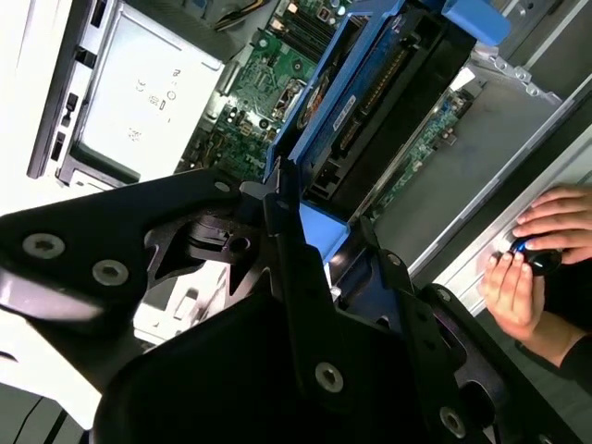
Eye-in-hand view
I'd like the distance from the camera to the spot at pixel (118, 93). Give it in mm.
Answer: 275 mm, roughly.
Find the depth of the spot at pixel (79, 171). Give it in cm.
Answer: Approximately 29.3 cm.
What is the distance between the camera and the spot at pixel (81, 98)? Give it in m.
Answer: About 0.268 m from the camera.
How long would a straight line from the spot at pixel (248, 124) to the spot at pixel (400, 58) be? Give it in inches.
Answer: About 12.6 in apart.
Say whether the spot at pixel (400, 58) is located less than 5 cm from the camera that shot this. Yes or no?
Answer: No.
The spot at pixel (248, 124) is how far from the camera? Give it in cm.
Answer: Estimated at 42.5 cm.
